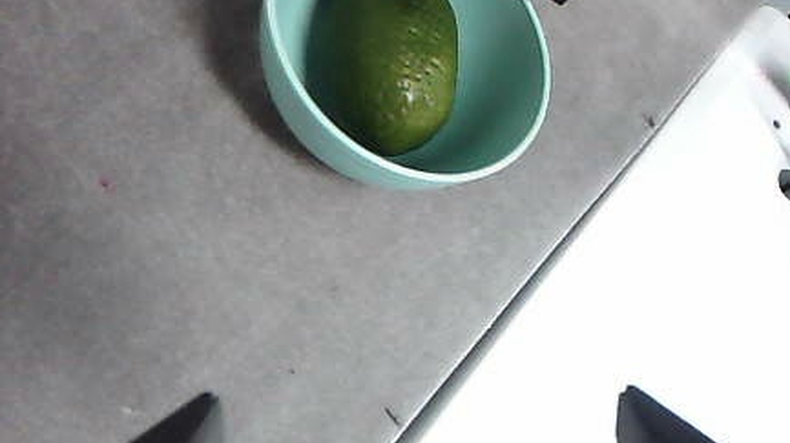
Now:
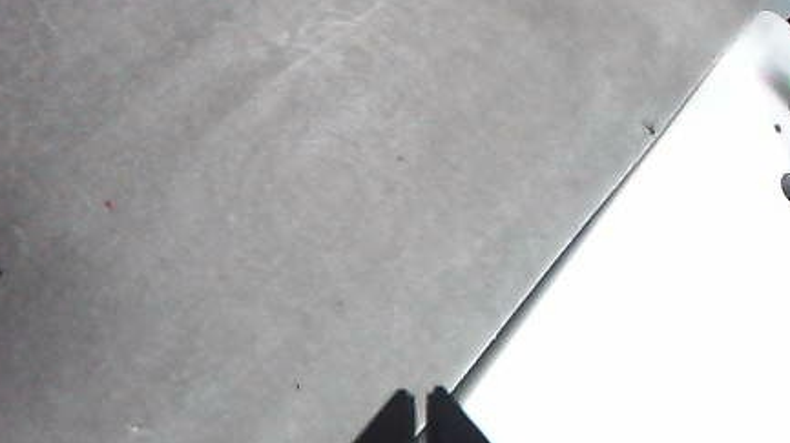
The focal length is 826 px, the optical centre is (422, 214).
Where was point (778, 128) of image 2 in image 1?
[776, 124]
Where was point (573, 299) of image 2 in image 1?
[569, 290]
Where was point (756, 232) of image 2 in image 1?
[752, 227]
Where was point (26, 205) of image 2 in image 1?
[21, 182]
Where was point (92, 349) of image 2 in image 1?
[86, 328]
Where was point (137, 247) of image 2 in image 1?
[133, 227]
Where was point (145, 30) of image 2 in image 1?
[144, 8]
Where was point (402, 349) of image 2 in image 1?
[397, 336]
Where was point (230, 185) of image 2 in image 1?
[228, 167]
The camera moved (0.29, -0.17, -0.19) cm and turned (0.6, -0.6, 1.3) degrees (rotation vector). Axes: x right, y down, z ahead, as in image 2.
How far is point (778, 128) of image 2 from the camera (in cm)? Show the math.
Same point in image 1: (776, 124)
Lens distortion: small
Without the rotation = (776, 124) rotated by (-0.6, 0.6, -1.3) degrees = (784, 124)
Disparity in x = 784 - 778 = 6 px, too small to triangulate
Estimated depth ≈ 49.5 cm
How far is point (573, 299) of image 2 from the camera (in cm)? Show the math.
Same point in image 1: (569, 290)
Lens distortion: small
Without the rotation = (569, 290) rotated by (-0.6, 0.6, -1.3) degrees = (580, 295)
Disparity in x = 580 - 573 = 7 px, too small to triangulate
Estimated depth ≈ 38.8 cm
